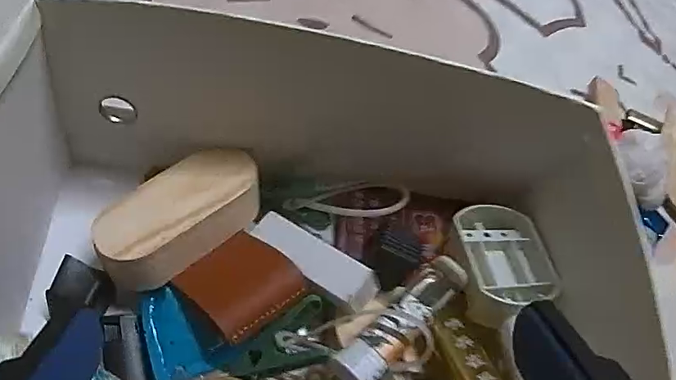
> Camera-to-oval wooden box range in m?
0.217 meters
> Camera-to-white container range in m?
0.213 meters
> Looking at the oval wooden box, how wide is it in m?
0.045 meters
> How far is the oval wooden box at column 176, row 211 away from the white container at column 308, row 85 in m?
0.080 meters
